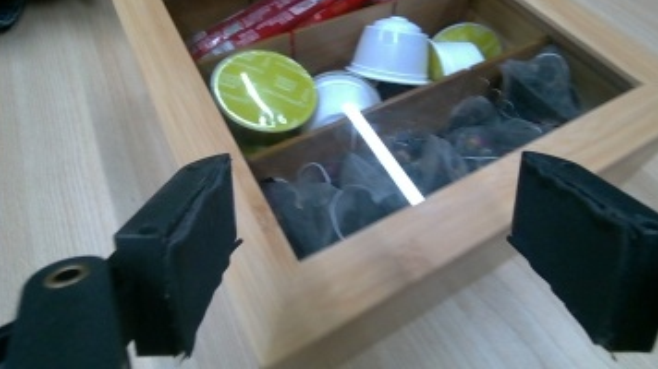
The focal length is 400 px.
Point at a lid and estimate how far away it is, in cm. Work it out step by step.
Location: (263, 83)
Opposite edges: (213, 91), (315, 91)
Size in the image = 315 − 213 = 102 px
Real size ≈ 5.1 cm
Distance = focal length × real size / size in the image = 400 × 5.1 / 102 = 20.0 cm
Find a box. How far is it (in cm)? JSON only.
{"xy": [318, 303], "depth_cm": 13.5}
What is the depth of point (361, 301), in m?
0.136
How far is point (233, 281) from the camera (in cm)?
13.9
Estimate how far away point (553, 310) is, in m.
0.209
